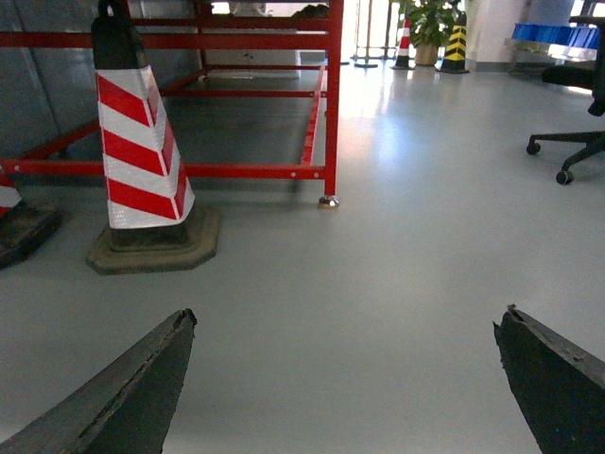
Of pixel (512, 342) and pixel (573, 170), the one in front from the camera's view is pixel (512, 342).
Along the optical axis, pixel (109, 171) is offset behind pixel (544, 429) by 91.6 cm.
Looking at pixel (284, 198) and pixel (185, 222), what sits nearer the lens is pixel (185, 222).
